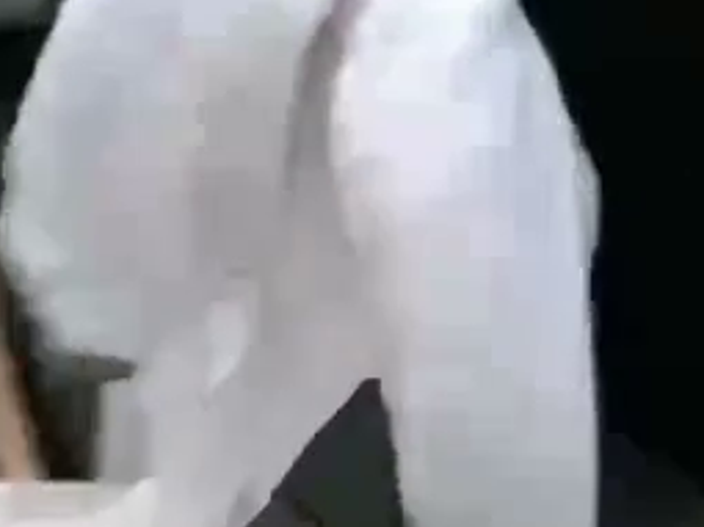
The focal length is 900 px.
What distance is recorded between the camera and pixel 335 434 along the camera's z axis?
0.086 m

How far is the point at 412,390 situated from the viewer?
8.4 cm

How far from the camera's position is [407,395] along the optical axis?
0.084 m

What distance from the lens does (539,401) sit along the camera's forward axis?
81 millimetres
